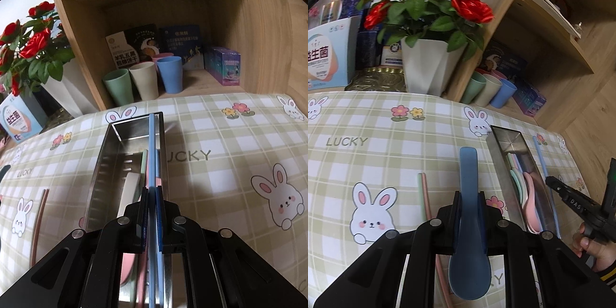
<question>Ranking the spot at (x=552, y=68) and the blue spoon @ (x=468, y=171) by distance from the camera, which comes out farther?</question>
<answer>The spot at (x=552, y=68)</answer>
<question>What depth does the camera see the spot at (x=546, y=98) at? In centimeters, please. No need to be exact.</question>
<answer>54 cm</answer>
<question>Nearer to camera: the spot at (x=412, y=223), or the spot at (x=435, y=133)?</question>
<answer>The spot at (x=412, y=223)</answer>
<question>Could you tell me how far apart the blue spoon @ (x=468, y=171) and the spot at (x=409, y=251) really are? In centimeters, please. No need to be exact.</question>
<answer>8 cm</answer>
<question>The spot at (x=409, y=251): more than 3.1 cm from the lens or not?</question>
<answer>Yes</answer>
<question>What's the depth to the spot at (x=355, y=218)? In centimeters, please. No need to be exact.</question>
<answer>15 cm</answer>
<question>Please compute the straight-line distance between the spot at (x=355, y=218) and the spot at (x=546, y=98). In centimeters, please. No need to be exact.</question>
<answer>74 cm</answer>
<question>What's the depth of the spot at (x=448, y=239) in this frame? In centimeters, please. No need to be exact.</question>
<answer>7 cm</answer>
